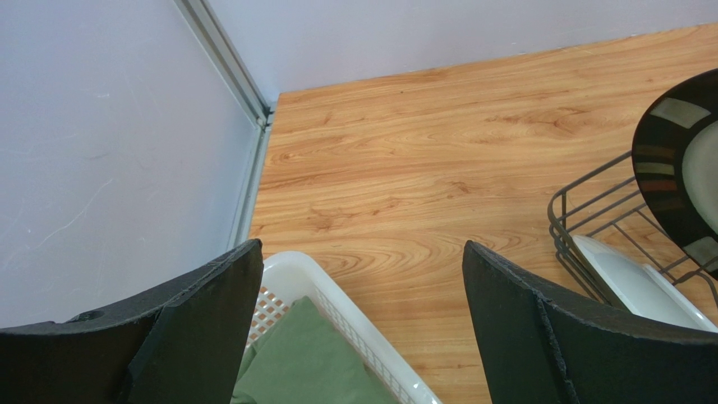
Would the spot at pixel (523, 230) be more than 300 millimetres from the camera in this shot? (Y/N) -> Y
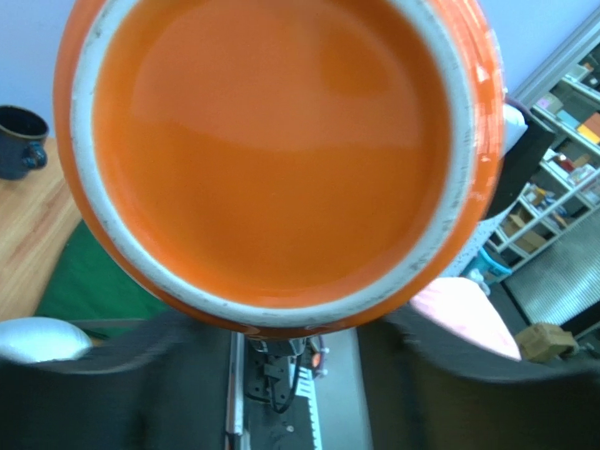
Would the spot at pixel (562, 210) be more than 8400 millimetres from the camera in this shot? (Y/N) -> N
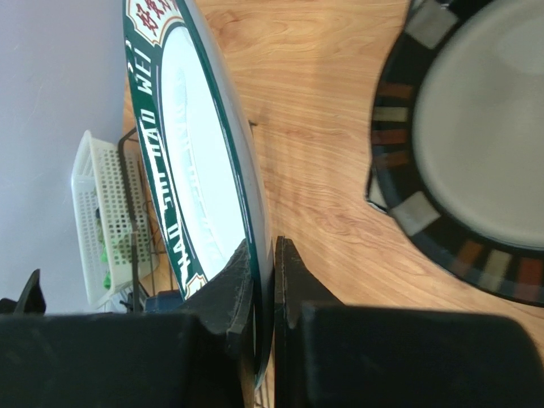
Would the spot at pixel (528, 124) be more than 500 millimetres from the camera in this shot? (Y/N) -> N
